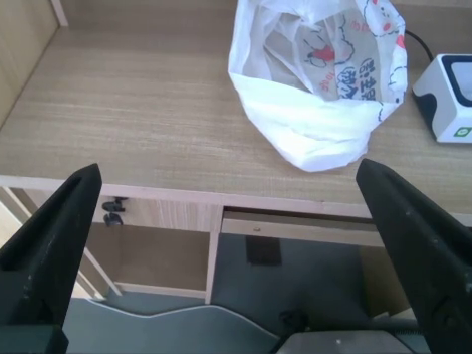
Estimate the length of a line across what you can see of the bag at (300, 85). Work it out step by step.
Physical span: about 21.9 cm
Opposite edges: (234, 85), (406, 85)
Span in the image = 406 - 234 = 172 px
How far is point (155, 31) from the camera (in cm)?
58.7
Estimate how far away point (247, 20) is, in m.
0.45
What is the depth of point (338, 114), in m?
0.38
